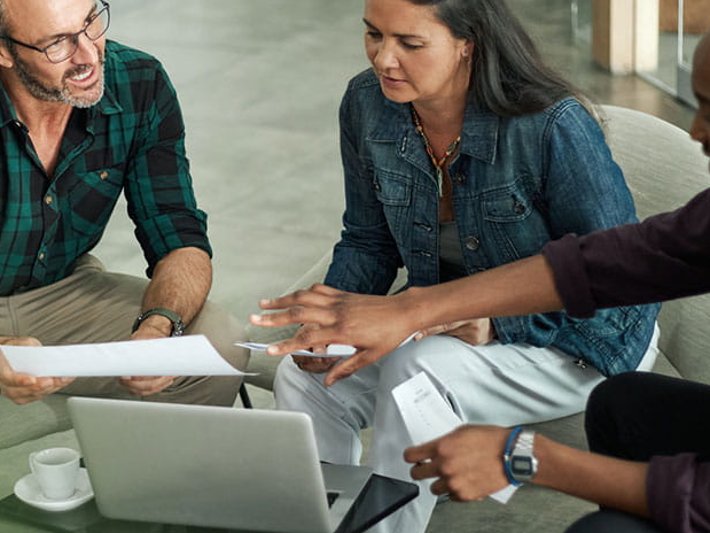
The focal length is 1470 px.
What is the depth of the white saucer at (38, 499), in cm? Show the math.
Opposite edges: (13, 495), (92, 488)
Real span ≈ 10.5 cm
Span in pixels = √((92 - 13)² + (495 - 488)²) = 79 px
Depth = focal length · real span / span in pixels = 1470 · 10.5 / 79 = 195.4 cm
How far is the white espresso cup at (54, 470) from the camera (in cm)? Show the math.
Opposite edges: (54, 447), (54, 500)
Real span ≈ 7.0 cm
Span in pixels = 500 - 447 = 53 px
Depth = focal length · real span / span in pixels = 1470 · 7.0 / 53 = 194.2 cm
